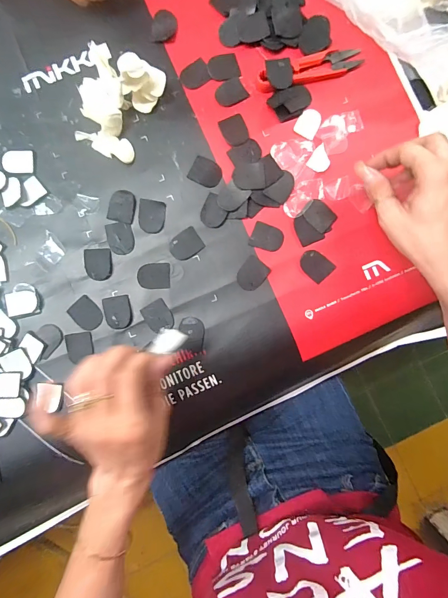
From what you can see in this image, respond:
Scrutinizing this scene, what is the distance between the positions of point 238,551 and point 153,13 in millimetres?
593

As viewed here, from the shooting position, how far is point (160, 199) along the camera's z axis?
13.88 inches

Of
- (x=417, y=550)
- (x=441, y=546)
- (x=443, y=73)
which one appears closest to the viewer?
(x=417, y=550)

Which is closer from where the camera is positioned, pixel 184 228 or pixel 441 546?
pixel 184 228

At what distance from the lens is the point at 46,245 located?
350 millimetres

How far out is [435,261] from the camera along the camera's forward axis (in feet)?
0.891

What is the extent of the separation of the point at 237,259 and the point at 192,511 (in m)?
0.352

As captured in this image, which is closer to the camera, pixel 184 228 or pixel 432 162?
pixel 432 162

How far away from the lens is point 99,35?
1.183 ft

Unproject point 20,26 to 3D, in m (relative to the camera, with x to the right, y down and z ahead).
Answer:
(-0.220, -0.295, 0.358)

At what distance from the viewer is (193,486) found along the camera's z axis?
46.0 cm

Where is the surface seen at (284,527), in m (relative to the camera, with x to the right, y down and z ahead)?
(0.062, 0.233, 0.337)

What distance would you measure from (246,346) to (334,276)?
0.119m

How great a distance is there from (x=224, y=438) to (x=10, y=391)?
0.278 m

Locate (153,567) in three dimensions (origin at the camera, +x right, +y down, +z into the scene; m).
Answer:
(-0.204, 0.776, 0.956)

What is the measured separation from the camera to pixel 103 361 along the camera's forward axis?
0.253m

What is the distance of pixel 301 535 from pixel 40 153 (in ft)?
1.543

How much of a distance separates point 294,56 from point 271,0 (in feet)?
0.191

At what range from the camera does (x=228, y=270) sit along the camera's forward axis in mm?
354

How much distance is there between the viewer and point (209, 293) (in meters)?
0.354

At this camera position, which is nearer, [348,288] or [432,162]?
[432,162]

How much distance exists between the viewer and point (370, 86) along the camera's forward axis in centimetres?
36.0

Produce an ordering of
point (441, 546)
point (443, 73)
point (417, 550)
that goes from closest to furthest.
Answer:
point (417, 550) < point (443, 73) < point (441, 546)
